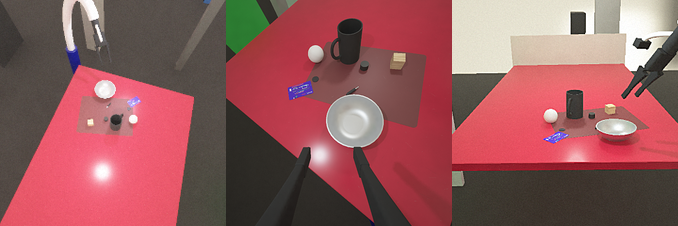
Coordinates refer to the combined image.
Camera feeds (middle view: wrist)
Find the depth of the card near (300,90). Measure in centimeters.
=> 39.9 cm
how much deeper in the frame is the cap near (364,65) than the bowl near (354,121)
Measure in centimeters.
=> 5.5 cm
Along the viewing direction, how far away is the coin near (315,79)? Measure in centimeters.
=> 41.2 cm
How far does the camera sit from the cube near (397,61)? Measure in centimeters.
=> 37.8 cm
